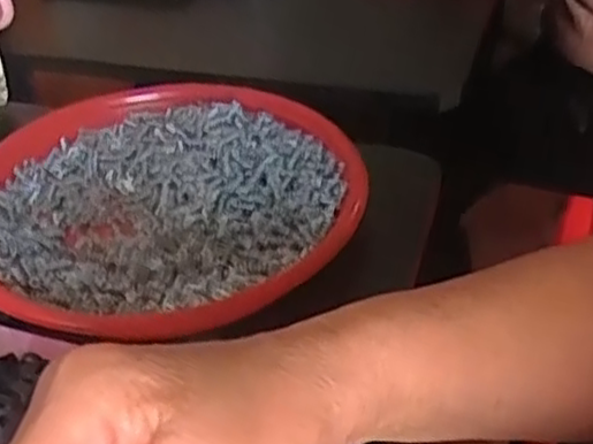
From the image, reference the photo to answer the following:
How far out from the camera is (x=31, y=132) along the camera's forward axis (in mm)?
545

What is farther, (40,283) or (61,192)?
(61,192)

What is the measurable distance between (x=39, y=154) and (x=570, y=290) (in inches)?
14.13

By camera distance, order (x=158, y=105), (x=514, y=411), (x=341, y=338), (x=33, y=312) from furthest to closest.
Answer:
(x=158, y=105) → (x=33, y=312) → (x=514, y=411) → (x=341, y=338)

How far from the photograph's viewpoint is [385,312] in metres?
0.28

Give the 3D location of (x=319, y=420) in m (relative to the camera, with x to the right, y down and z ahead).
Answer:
(0.007, 0.060, 0.246)

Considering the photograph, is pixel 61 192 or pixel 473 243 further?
pixel 473 243

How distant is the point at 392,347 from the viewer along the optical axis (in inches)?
10.72

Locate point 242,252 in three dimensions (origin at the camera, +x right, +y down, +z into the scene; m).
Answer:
(-0.030, 0.017, 0.452)

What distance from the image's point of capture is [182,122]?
0.53m

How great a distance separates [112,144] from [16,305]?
0.18 m

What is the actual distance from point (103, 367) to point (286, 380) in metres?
0.06

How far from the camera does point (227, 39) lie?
82.5 cm

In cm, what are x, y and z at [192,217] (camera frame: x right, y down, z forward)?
(-5.9, -0.2, 46.0)

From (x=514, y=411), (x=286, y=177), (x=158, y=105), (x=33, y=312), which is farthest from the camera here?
(x=158, y=105)

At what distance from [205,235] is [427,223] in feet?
0.56

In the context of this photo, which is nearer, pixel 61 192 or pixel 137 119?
pixel 61 192

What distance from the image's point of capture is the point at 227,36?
825mm

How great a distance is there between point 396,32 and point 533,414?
570 millimetres

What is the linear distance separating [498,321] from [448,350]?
0.088ft

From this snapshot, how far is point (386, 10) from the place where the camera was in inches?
31.79

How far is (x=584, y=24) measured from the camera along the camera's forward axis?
911 millimetres

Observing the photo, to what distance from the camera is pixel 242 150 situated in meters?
0.50
